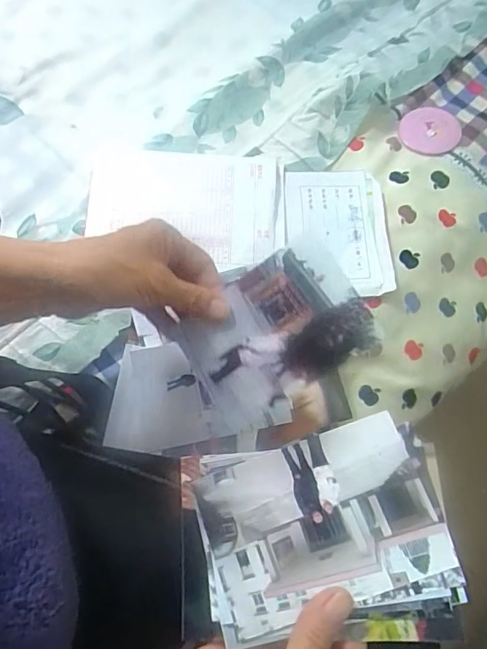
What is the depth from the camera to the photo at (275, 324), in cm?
34.4
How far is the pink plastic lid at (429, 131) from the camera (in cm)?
56.5
